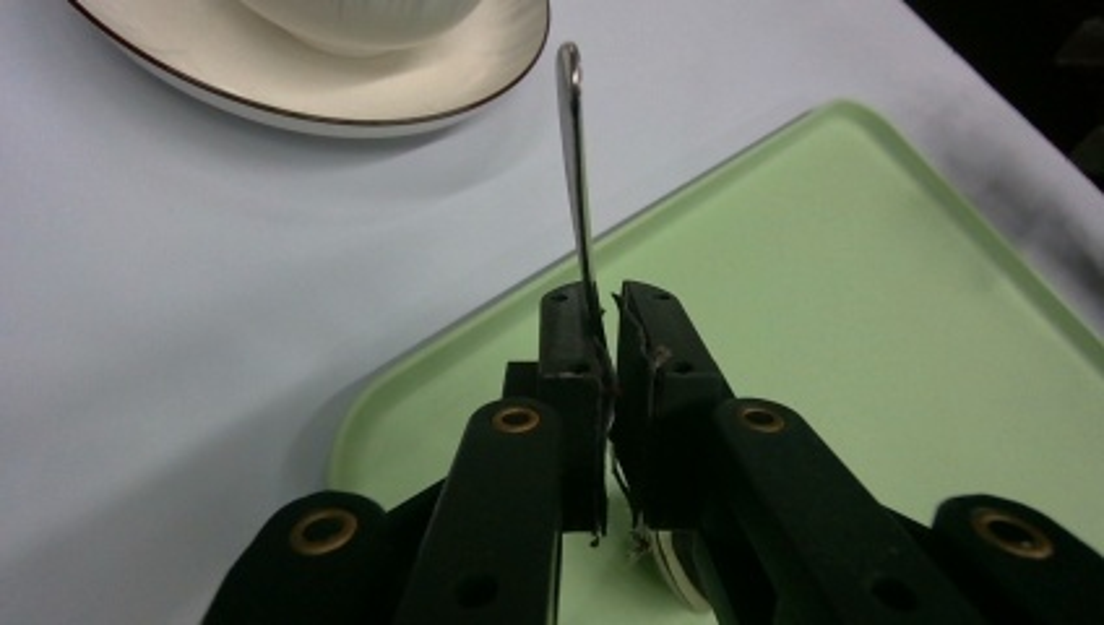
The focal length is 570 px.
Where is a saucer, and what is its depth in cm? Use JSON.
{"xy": [404, 92], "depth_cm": 22.4}
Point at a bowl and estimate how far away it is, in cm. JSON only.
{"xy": [342, 29], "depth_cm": 18.6}
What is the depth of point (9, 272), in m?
0.157
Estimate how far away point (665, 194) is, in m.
0.267
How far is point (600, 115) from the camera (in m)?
0.275
